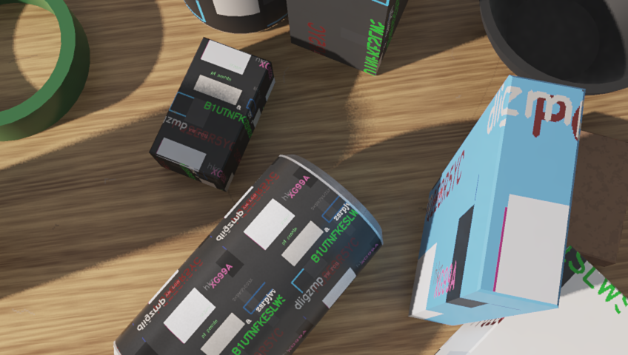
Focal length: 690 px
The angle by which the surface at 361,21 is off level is 90 degrees.
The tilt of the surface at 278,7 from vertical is 0 degrees.
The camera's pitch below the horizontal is 76 degrees.
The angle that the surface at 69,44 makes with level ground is 0 degrees.
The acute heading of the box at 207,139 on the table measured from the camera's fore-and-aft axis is 26 degrees.
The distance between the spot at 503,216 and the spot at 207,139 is 19 centimeters.
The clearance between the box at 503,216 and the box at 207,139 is 10 centimeters.
